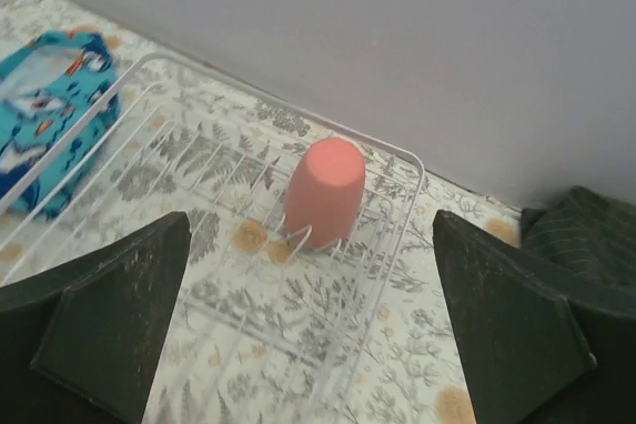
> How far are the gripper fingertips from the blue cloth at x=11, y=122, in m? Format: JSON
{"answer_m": 0.433}
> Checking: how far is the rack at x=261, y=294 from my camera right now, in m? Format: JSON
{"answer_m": 0.438}
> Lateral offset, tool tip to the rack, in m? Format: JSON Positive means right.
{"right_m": -0.052}
